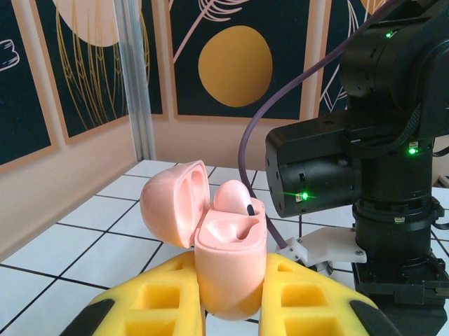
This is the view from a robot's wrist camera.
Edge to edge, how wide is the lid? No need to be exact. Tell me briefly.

The lid is roughly 23 mm across.

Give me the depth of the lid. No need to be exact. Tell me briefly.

The camera sees the lid at a depth of 82 mm.

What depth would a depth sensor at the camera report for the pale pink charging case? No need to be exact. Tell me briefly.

The range from the camera to the pale pink charging case is 83 mm.

